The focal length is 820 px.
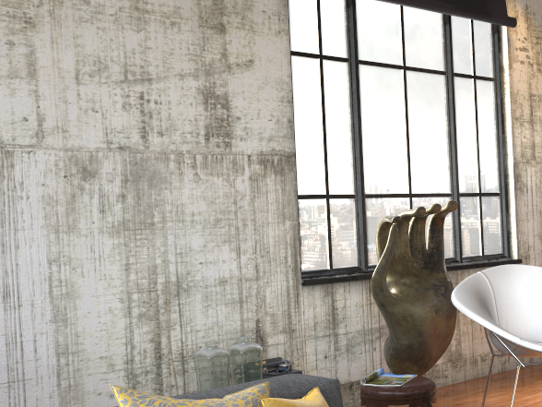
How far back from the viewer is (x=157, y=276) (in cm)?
507

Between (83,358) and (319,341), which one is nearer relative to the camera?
(83,358)

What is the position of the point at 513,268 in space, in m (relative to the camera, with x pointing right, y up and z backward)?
(1.62, -0.43, -5.36)

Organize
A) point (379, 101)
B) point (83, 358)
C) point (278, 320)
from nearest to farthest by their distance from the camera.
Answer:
point (83, 358) < point (278, 320) < point (379, 101)

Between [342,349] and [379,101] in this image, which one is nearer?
[342,349]

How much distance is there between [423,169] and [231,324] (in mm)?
2293

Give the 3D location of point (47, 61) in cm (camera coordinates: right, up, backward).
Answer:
(-126, 80, -474)

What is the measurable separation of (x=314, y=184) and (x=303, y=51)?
0.97 metres

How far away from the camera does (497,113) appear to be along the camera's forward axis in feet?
24.0

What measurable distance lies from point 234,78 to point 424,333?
2.15 metres

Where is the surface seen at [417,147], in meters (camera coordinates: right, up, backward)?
(1.20, 0.46, -6.68)

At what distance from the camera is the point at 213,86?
5395 millimetres

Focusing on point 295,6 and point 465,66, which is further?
point 465,66

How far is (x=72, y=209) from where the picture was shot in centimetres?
477

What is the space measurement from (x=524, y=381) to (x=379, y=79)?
107 inches

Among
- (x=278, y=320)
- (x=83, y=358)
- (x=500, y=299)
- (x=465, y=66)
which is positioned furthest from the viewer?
(x=465, y=66)

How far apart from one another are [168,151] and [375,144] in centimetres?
191

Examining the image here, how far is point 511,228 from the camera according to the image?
7291 mm

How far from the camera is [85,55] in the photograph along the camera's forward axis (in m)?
4.88

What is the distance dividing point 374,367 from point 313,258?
0.98 meters

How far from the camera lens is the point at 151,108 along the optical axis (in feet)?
16.8

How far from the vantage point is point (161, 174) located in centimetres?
513

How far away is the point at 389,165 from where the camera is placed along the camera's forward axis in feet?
21.2
